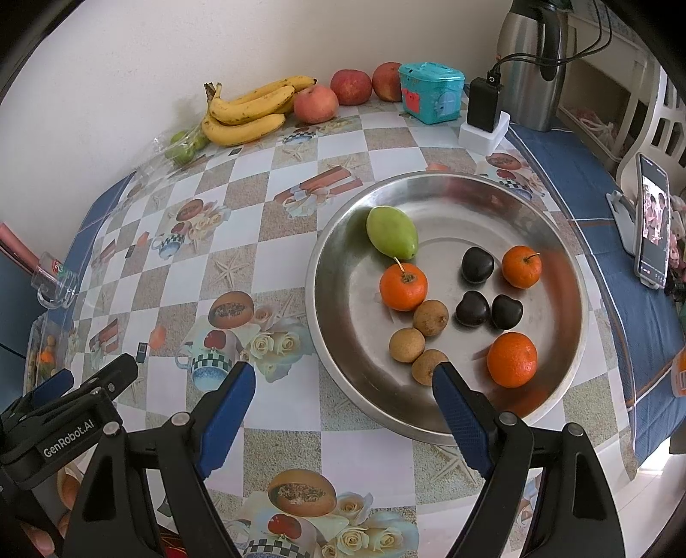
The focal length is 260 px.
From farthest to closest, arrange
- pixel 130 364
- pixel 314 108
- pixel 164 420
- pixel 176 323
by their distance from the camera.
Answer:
pixel 314 108
pixel 176 323
pixel 164 420
pixel 130 364

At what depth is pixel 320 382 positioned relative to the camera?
0.627 feet

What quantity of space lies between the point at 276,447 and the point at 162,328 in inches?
7.20

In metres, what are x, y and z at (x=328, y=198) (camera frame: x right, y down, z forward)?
(-0.015, -0.105, 0.271)

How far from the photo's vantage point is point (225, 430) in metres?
0.077

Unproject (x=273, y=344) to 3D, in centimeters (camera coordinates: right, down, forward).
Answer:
(-5.6, 4.0, 21.0)

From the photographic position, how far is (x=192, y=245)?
0.942ft

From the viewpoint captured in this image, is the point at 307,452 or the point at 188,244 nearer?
the point at 307,452

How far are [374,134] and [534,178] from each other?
0.220m

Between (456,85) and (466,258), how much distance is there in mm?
270

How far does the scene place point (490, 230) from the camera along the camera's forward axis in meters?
0.216

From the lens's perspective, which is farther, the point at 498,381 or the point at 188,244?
the point at 188,244

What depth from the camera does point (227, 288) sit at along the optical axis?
0.806 feet

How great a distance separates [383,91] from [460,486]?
51.8 centimetres

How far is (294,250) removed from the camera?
0.249 metres

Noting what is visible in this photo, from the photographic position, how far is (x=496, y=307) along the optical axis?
17.3cm

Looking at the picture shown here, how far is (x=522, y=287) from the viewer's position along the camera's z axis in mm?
179

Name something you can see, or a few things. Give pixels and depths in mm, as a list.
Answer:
- tray (339, 275): 214 mm
